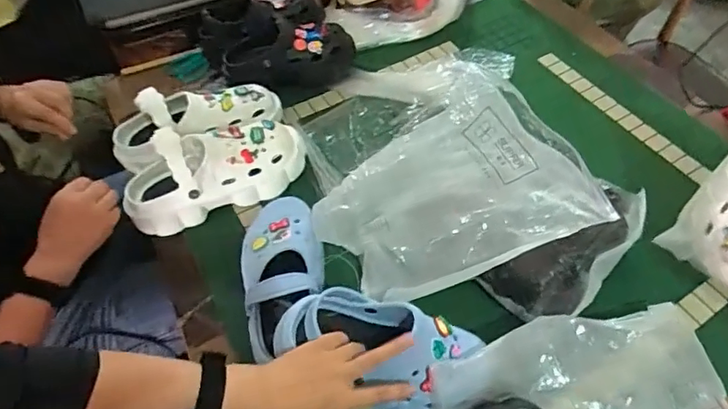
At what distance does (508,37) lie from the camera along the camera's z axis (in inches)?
41.41

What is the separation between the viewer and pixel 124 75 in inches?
40.96

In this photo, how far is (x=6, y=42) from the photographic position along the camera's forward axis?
124.9cm

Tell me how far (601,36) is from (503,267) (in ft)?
2.91

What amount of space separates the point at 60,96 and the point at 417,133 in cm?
50.9

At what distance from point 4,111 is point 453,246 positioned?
65.1 cm

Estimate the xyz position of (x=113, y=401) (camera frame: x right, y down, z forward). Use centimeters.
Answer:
(-18.9, 14.8, 41.9)

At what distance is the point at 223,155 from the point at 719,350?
73.0 cm

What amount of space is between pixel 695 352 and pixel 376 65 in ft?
2.34

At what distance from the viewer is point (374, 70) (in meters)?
1.01

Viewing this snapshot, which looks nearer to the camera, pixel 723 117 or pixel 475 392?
pixel 475 392

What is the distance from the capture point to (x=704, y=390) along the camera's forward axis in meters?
0.61

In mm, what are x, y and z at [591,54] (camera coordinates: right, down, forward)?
(441, -290, 953)

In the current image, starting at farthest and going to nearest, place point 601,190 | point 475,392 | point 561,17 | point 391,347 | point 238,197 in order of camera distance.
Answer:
point 561,17
point 238,197
point 601,190
point 475,392
point 391,347

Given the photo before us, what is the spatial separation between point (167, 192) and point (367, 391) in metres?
0.41

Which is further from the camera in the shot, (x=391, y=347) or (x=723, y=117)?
(x=723, y=117)

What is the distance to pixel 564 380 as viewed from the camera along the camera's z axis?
0.62m

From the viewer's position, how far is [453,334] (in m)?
0.61

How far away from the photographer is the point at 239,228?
808 millimetres

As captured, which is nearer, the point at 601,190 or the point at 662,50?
the point at 601,190

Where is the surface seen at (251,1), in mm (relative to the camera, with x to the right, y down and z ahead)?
(-212, -388, 978)

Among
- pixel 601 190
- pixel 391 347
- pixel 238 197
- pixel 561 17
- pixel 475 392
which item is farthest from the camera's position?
pixel 561 17

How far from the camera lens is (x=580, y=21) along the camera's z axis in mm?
1168
